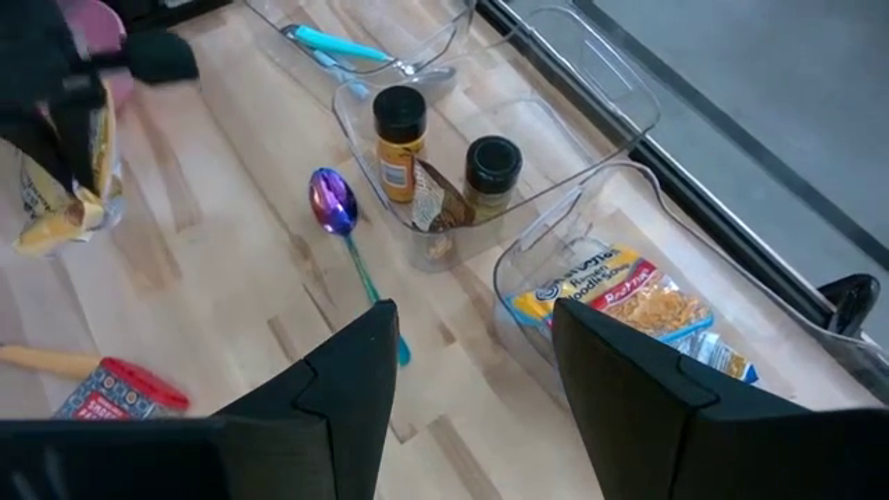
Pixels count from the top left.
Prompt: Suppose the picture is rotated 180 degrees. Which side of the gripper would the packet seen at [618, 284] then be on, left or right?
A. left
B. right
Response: A.

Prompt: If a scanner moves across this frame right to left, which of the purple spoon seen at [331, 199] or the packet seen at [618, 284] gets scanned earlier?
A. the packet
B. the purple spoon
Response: A.

